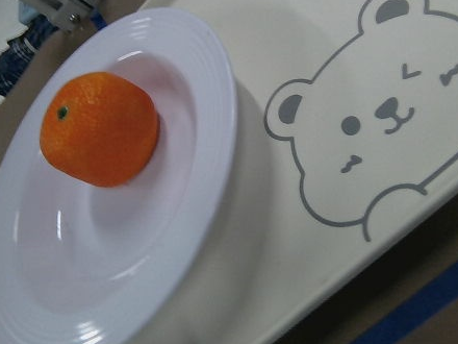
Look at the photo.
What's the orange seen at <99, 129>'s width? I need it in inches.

2.6 inches

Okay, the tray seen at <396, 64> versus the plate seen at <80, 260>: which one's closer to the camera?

the tray

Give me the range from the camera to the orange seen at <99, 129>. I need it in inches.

10.6 inches

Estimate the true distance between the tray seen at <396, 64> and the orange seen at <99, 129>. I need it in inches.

6.4 inches

